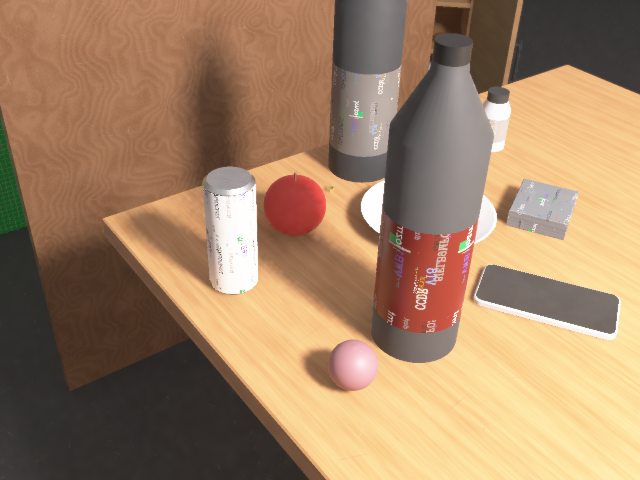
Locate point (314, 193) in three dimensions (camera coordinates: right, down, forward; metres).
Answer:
(-0.006, -0.054, 0.864)

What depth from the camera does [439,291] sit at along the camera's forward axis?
0.68 m

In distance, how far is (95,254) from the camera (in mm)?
1378

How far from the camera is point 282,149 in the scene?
1.53m

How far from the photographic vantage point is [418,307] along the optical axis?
0.69 metres

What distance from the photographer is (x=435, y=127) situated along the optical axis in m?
0.59

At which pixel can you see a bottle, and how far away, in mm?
(431, 208), 624 mm

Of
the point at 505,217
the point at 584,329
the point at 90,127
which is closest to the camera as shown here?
the point at 584,329

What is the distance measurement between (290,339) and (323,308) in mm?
59

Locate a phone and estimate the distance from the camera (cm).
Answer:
(548, 301), 79.9 cm

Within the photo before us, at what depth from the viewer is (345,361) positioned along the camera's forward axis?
2.203ft

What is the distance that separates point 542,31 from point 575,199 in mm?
2572

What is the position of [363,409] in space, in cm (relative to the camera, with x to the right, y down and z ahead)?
(4.0, 15.5, 68.0)

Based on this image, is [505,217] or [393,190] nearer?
[393,190]

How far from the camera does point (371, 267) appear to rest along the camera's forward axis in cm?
85.2

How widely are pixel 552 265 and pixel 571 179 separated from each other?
0.689ft

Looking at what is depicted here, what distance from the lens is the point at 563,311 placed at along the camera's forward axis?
0.79 m

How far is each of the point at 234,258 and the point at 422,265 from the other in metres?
0.21

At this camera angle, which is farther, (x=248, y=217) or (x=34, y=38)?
(x=34, y=38)
